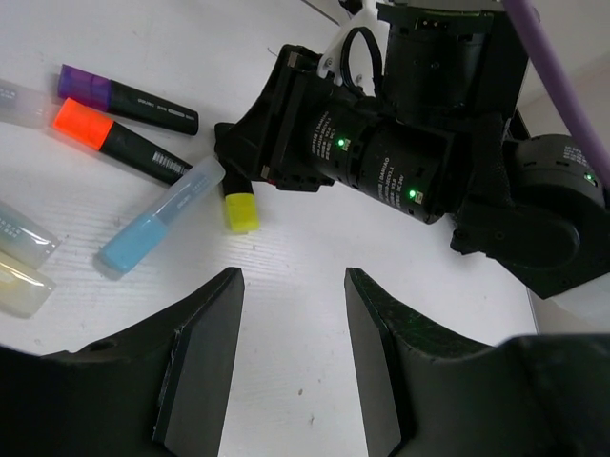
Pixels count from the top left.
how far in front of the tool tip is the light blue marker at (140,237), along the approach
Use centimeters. 8.1 cm
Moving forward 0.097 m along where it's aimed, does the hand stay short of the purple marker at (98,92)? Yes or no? Yes
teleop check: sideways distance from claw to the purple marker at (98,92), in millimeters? 148 mm to the left
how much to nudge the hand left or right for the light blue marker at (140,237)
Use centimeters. 11.1 cm to the left
